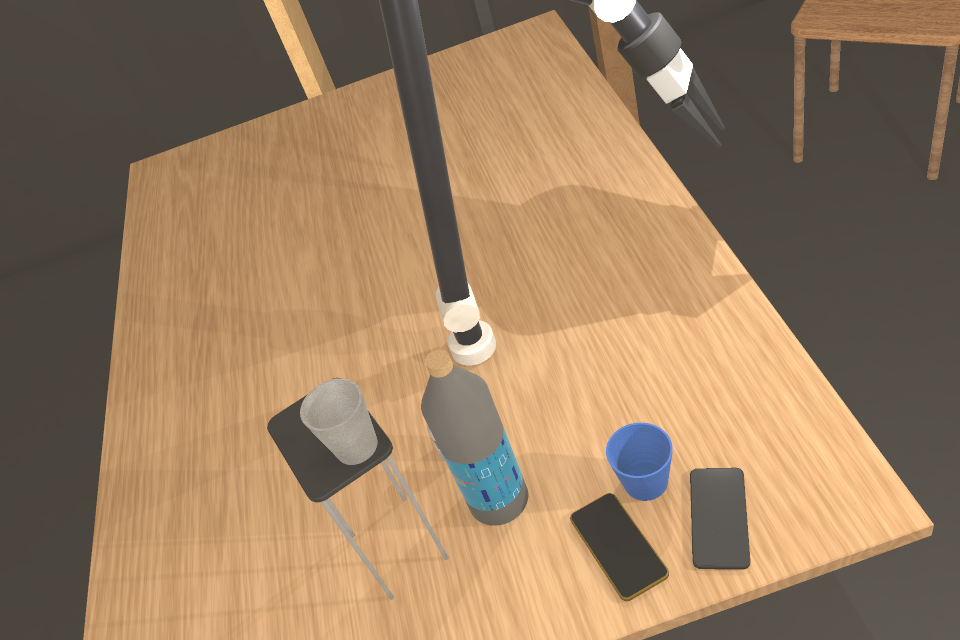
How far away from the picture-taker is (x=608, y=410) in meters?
1.291

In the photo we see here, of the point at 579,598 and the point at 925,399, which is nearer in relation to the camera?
the point at 579,598

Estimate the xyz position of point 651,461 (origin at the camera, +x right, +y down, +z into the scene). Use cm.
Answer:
(23.9, 19.7, 120.4)

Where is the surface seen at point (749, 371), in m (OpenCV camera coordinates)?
(0.398, 0.076, 1.276)

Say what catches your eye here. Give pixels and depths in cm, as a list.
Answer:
- bottle (473, 441): 106.6 cm
- phone (719, 519): 112.0 cm

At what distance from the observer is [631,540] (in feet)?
3.711

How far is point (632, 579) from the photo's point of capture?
3.591 ft

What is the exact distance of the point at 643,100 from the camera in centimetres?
310.8

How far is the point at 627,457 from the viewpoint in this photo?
1.197 meters

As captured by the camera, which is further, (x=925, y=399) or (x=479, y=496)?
(x=925, y=399)

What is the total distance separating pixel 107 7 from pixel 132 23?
0.086 meters

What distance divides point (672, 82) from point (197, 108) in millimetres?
2342

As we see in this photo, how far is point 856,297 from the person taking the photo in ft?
7.448

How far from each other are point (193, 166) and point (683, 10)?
2.074m

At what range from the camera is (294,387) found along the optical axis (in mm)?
1489

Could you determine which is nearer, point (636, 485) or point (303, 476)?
point (303, 476)

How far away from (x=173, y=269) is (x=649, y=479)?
115.2 centimetres

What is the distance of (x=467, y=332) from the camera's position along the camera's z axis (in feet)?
4.539
